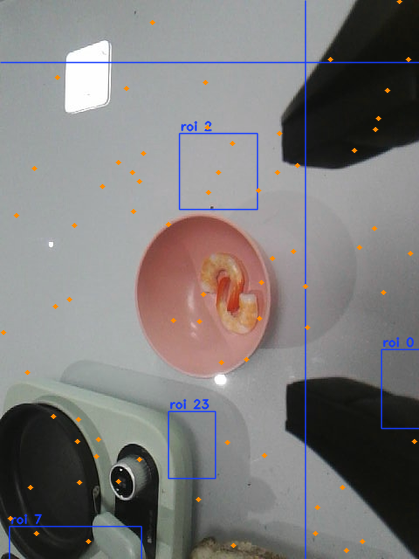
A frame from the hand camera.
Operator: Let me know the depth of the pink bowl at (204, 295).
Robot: Approx. 41.1 cm.
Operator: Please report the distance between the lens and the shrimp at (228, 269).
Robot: Approx. 39.2 cm.
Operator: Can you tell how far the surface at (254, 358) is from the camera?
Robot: Approx. 39.5 cm.
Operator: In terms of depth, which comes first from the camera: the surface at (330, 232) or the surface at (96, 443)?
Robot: The surface at (330, 232).
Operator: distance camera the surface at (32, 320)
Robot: Approx. 57.9 cm.
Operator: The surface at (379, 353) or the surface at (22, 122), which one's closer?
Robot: The surface at (379, 353).
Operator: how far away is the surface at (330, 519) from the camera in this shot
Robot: Approx. 35.6 cm.
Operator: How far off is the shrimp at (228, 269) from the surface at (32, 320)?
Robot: Approx. 32.0 cm.
